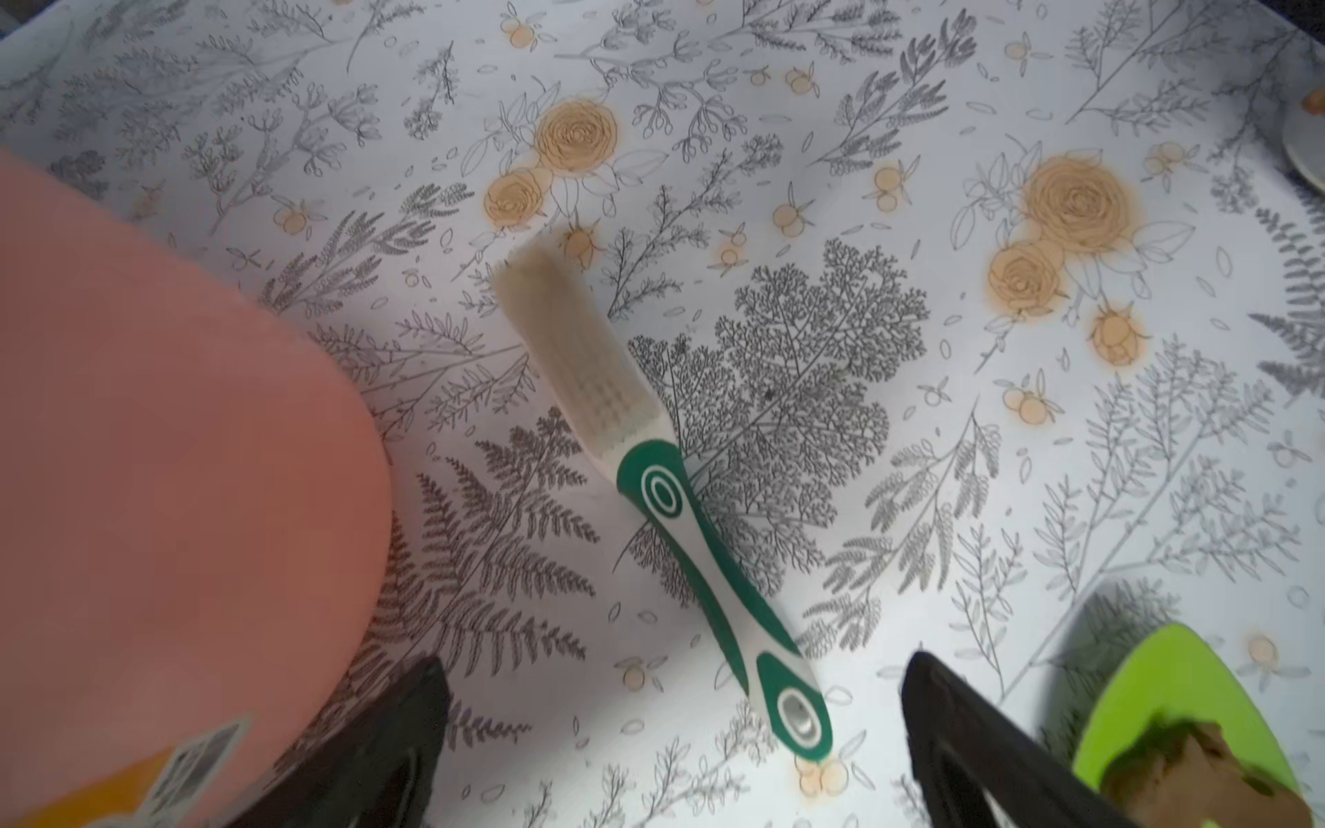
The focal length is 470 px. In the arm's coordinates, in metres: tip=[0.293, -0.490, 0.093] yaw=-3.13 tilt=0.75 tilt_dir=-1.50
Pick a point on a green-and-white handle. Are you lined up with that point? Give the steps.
Green-and-white handle: at (775, 677)
Where the gripper would land if it went straight down: (680, 622)
Error right in the picture ≈ 0.031 m
Error up in the picture ≈ -0.013 m
Picture right, in the arm's axes = (cos(yaw), sin(yaw)) = (cos(-3.13), sin(-3.13)) = (-1.000, -0.012)
Picture up, in the arm's axes = (-sin(yaw), cos(yaw)) = (0.012, -1.000)
Move = error right · picture right + error up · picture up = 0.031 · (-1.000, -0.012) + (-0.013) · (0.012, -1.000) = (-0.031, 0.013) m
New position = tip + move = (0.293, -0.490) + (-0.031, 0.013) = (0.262, -0.477) m
Distance to move = √((-0.031)² + 0.013²) = 0.034 m
Lined up (within 0.02 m)? 0.034 ≥ 0.02, so no
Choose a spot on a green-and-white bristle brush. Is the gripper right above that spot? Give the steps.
Green-and-white bristle brush: at (614, 412)
Where the gripper would land if it went straight down: (680, 622)
Error right in the picture ≈ -0.022 m
Error up in the picture ≈ 0.067 m
Picture right, in the arm's axes = (cos(yaw), sin(yaw)) = (cos(-3.13), sin(-3.13)) = (-1.000, -0.012)
Picture up, in the arm's axes = (-sin(yaw), cos(yaw)) = (0.012, -1.000)
Move = error right · picture right + error up · picture up = -0.022 · (-1.000, -0.012) + 0.067 · (0.012, -1.000) = (0.023, -0.067) m
New position = tip + move = (0.293, -0.490) + (0.023, -0.067) = (0.316, -0.557) m
Distance to move = √(0.023² + (-0.067)²) = 0.071 m
Lined up (within 0.02 m)? 0.071 ≥ 0.02, so no
